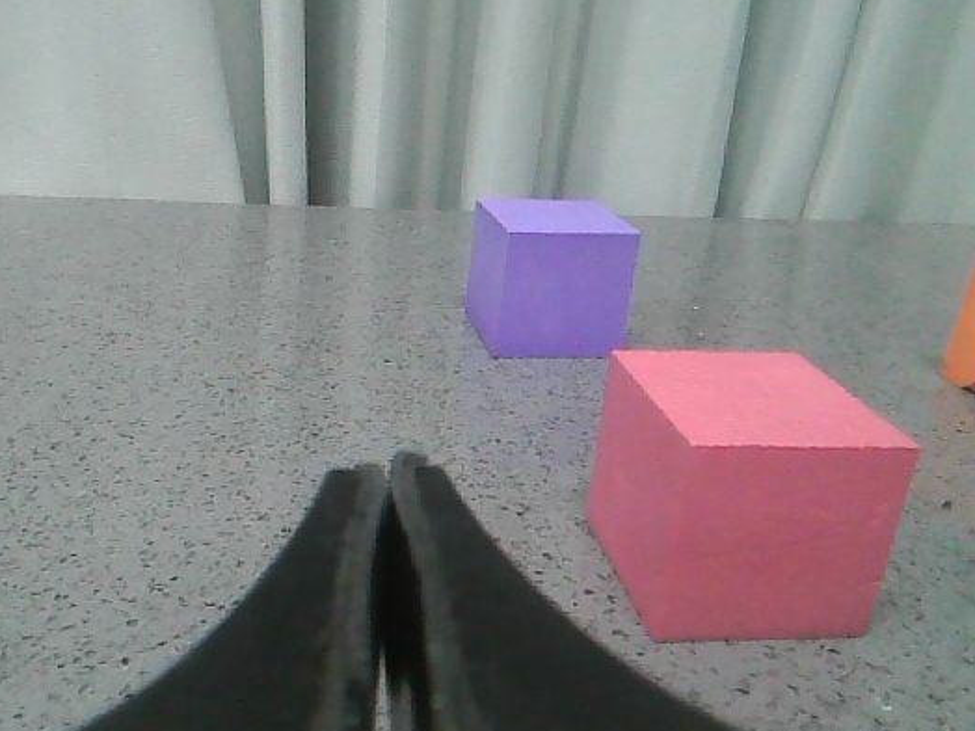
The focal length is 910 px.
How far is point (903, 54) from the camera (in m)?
0.67
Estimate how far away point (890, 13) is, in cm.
64.6
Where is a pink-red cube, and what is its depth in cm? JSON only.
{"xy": [747, 497], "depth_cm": 22.8}
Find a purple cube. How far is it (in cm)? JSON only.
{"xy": [553, 259], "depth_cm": 39.8}
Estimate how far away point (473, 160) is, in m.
0.68
